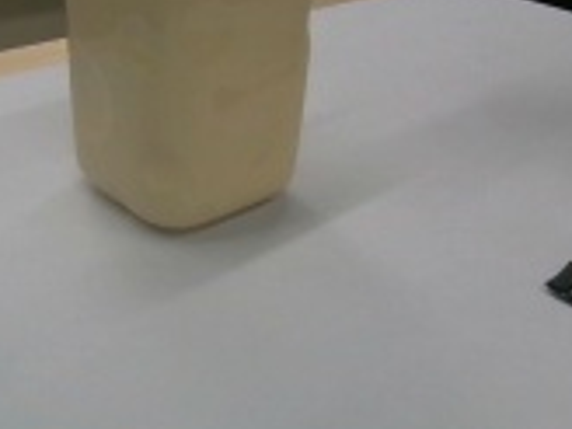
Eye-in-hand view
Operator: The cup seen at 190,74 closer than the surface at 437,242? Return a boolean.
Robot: True
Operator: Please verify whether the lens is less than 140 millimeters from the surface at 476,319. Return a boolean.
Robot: False
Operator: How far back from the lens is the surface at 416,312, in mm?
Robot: Approx. 284 millimeters.
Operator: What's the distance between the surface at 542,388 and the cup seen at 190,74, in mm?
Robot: Approx. 161 millimeters.
